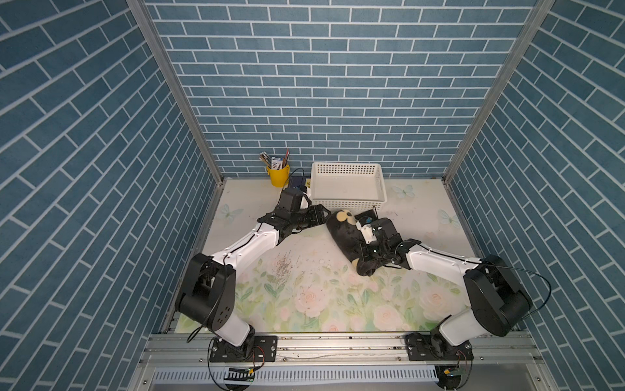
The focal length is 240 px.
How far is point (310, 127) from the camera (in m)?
1.037
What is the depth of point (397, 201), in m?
1.148
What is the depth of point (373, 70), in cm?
86.2
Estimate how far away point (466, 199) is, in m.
1.125
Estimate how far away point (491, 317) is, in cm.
44.9
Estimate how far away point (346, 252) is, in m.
0.920
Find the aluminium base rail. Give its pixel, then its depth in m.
(496, 363), 0.730 m
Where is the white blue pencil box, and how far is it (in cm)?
(277, 163), 107.1 cm
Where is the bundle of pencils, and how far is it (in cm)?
(263, 156), 107.4 cm
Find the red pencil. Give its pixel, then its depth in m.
(287, 152), 1.129 m
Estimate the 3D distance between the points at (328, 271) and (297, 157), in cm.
55.6
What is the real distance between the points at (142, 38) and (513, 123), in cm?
126.7
